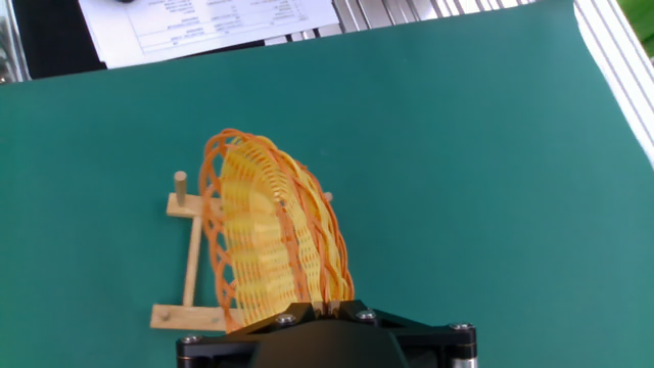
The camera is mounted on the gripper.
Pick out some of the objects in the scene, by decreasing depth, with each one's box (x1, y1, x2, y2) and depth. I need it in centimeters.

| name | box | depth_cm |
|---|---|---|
| white paper sheet | [79, 0, 338, 68] | 53.9 |
| wooden rack | [150, 172, 225, 331] | 44.5 |

